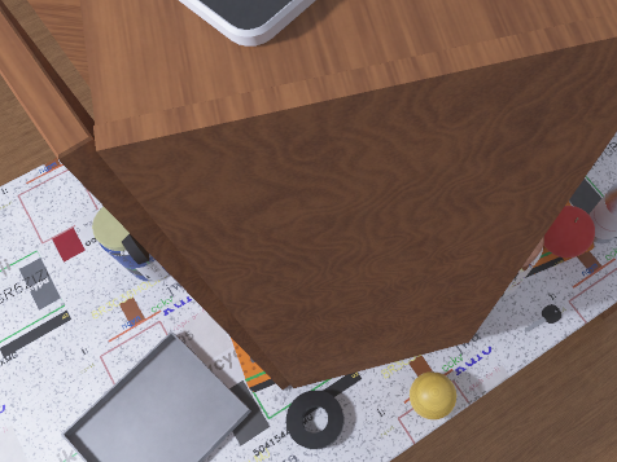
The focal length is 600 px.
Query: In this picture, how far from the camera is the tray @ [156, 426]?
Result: 74.4 centimetres
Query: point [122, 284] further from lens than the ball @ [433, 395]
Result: Yes
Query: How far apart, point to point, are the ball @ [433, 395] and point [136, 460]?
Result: 36.3 centimetres
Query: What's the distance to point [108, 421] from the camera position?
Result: 75.2 centimetres
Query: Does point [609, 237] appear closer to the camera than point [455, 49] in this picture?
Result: No
